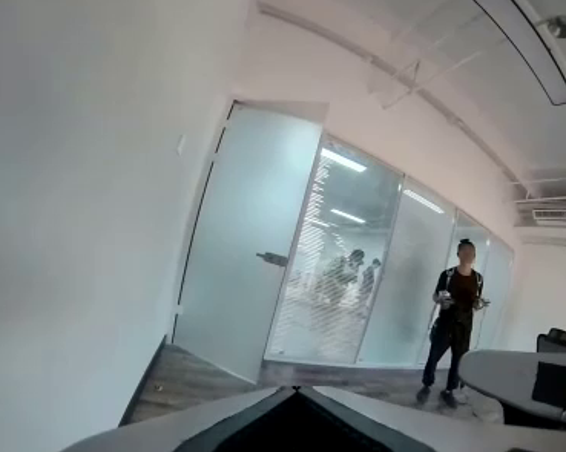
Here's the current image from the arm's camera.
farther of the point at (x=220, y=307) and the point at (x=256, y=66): the point at (x=256, y=66)
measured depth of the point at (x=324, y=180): 2.30m
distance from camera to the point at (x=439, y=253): 2.68m
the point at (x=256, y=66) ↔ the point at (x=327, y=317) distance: 2.65m
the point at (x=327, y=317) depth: 2.24m
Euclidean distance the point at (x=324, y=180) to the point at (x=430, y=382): 2.40m
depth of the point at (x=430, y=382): 1.80m
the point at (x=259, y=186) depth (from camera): 1.87m
